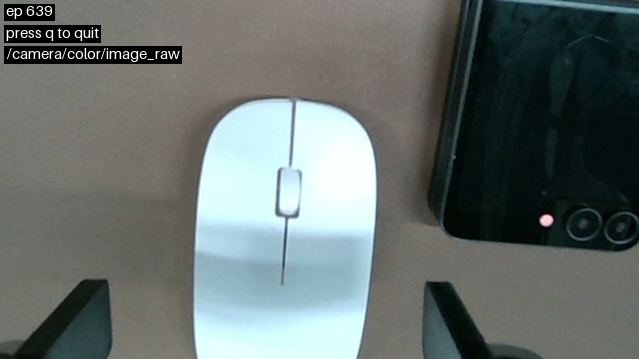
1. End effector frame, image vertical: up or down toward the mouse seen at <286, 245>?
up
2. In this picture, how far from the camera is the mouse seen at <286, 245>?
about 16.5cm
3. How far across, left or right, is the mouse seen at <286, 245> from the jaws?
0.6cm to the right
